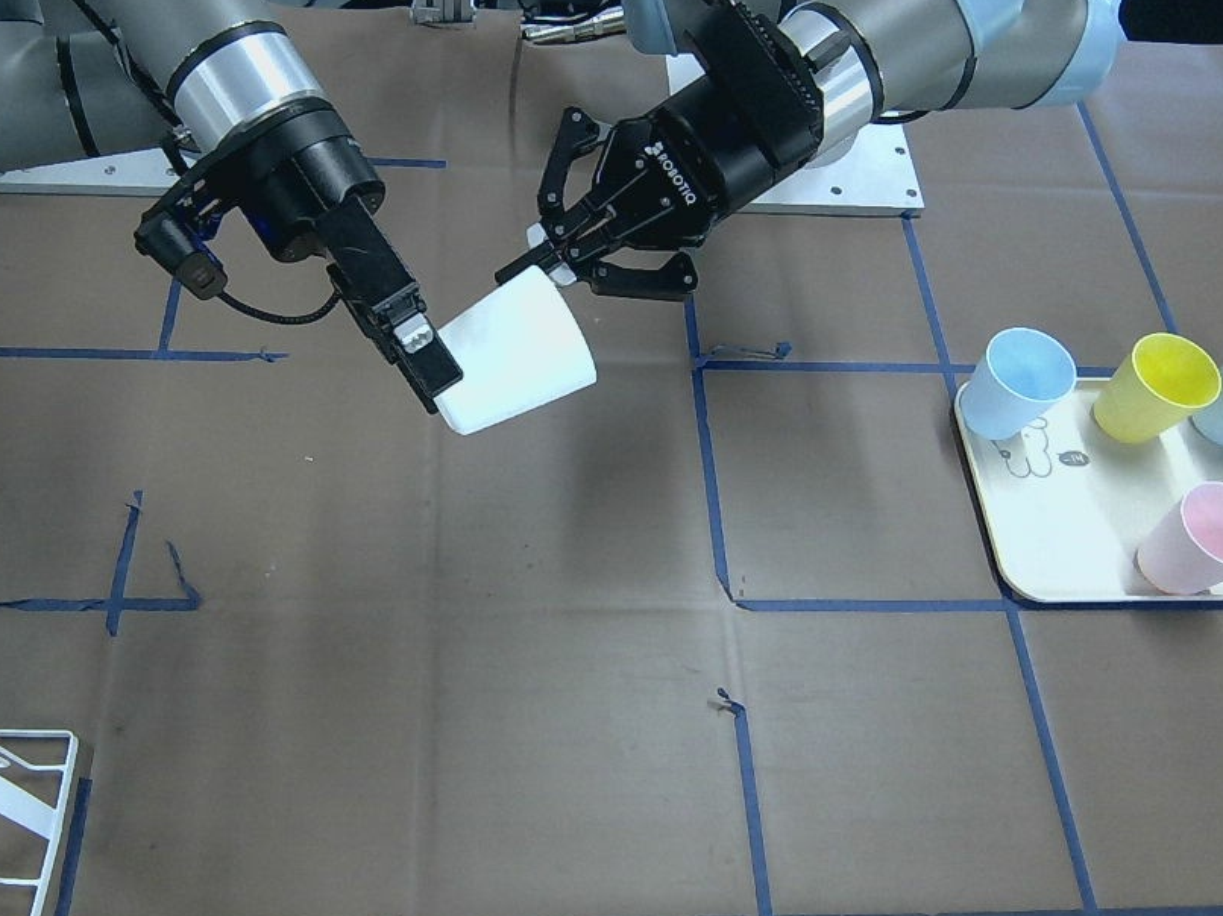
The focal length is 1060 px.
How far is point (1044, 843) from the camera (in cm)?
78.0
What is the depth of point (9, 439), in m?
0.909
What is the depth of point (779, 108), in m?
0.519
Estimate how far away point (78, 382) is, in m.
0.943
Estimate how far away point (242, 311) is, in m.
0.979
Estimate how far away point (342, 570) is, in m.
0.865
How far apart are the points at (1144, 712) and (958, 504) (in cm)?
21.3
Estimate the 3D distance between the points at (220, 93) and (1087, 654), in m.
0.780
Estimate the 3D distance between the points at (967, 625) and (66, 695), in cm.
71.6
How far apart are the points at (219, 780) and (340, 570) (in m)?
0.184
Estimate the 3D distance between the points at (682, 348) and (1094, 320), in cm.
41.3
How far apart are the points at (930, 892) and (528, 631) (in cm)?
34.7
